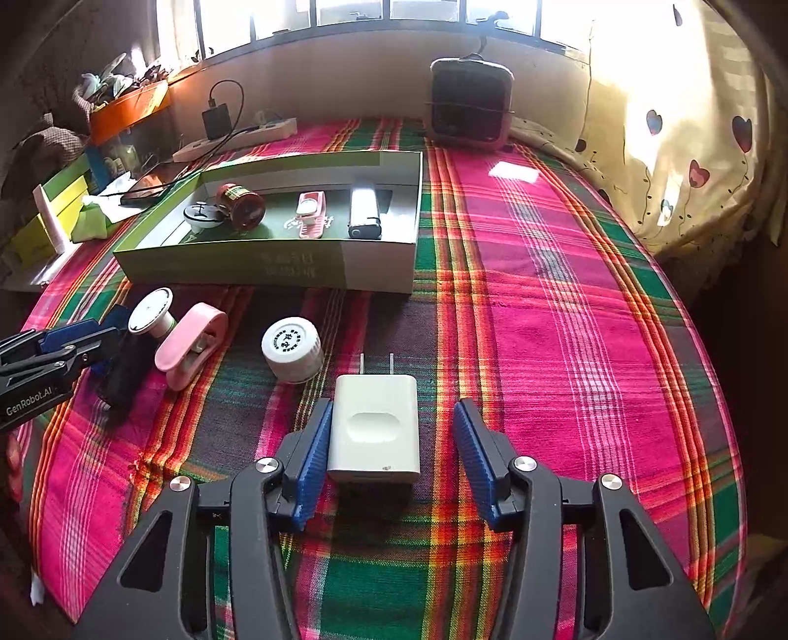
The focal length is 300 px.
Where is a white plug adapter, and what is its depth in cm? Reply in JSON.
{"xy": [376, 409], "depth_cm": 10.8}
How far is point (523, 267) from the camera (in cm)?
18.9
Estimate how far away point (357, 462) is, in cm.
9.5
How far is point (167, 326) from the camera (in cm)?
13.6
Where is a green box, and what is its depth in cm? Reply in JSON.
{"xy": [160, 252], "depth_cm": 16.0}
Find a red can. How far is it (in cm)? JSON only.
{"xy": [242, 205], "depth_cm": 20.4}
